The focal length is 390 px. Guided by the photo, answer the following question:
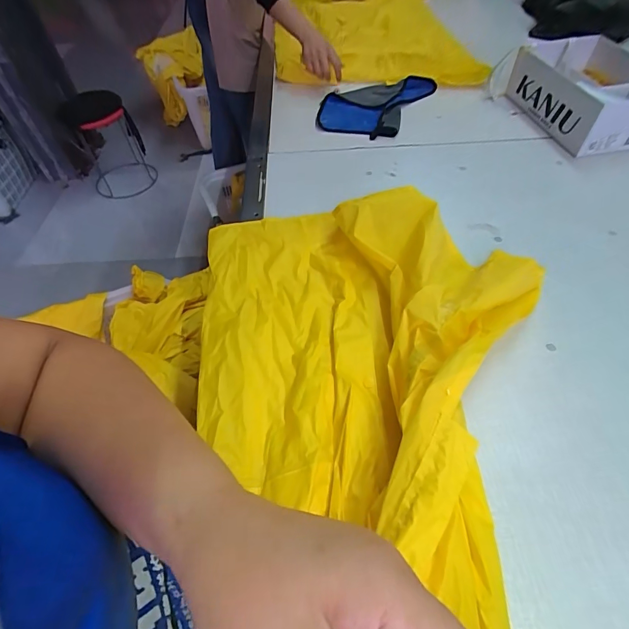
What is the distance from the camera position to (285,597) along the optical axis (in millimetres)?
123

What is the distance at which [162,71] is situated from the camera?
2.31m

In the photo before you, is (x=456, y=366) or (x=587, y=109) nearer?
(x=456, y=366)

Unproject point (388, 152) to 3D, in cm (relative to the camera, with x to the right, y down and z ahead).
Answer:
(19.5, -42.6, 101.3)

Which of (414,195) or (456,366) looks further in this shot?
(414,195)

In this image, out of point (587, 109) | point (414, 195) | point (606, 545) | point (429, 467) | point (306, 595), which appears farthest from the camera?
point (587, 109)

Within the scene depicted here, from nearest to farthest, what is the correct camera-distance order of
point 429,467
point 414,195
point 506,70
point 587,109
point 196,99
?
point 429,467 < point 414,195 < point 587,109 < point 506,70 < point 196,99

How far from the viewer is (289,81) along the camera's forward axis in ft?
4.38

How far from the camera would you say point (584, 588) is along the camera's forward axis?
0.41 meters

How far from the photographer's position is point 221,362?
569 mm

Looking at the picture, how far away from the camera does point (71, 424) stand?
0.707ft

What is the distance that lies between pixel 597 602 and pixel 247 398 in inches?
17.93

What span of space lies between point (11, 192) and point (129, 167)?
659 mm

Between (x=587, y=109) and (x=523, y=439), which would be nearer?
(x=523, y=439)

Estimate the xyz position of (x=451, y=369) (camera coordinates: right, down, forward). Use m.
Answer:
(0.162, 0.065, 0.458)

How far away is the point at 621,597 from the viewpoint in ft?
1.34

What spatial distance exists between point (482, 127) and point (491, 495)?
1020 millimetres

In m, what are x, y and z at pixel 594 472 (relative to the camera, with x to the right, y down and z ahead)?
(0.352, 0.198, 0.484)

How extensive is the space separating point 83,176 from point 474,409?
2693mm

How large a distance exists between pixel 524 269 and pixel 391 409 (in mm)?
324

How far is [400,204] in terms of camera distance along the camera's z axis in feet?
2.15

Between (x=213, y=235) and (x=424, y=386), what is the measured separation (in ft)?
1.76

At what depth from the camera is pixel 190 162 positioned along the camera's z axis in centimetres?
261.1
